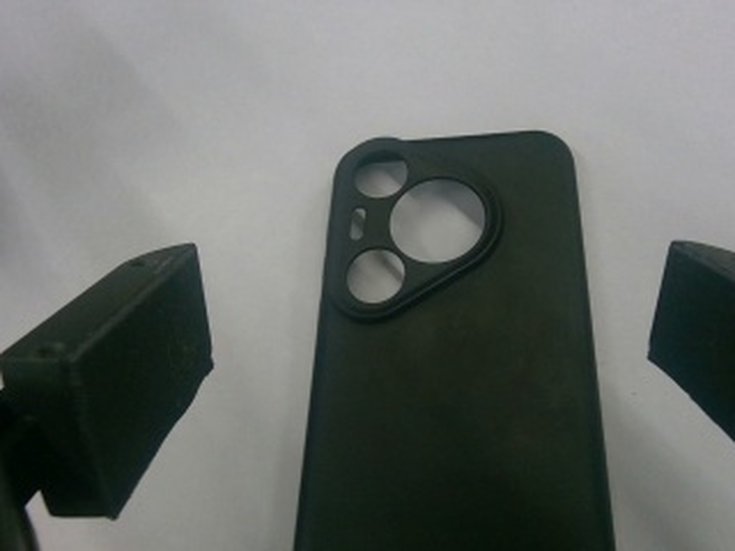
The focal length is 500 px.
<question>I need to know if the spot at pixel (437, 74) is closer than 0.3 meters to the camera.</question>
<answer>yes</answer>
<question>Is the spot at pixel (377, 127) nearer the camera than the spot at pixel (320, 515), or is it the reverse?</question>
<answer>the spot at pixel (320, 515)</answer>
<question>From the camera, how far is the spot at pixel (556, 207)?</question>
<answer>0.145 meters</answer>
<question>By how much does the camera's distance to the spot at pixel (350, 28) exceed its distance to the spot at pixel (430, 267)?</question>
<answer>0.063 meters</answer>
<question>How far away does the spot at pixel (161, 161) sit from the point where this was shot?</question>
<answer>0.204 meters</answer>
